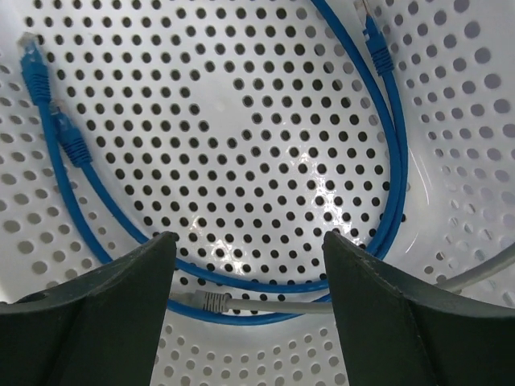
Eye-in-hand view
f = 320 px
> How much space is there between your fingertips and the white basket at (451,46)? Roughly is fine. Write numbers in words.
Thirteen centimetres
